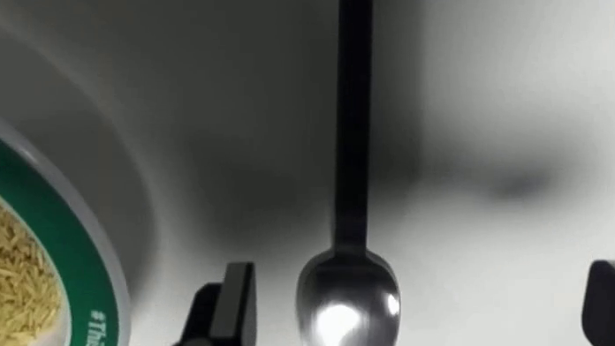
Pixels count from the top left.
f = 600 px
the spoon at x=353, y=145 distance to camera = 0.211 meters
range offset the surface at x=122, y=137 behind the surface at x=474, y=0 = 0.030 meters
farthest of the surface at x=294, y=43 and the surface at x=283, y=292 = the surface at x=283, y=292
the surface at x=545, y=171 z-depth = 0.213 meters
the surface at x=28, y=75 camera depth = 0.206 meters
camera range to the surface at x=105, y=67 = 0.203 meters
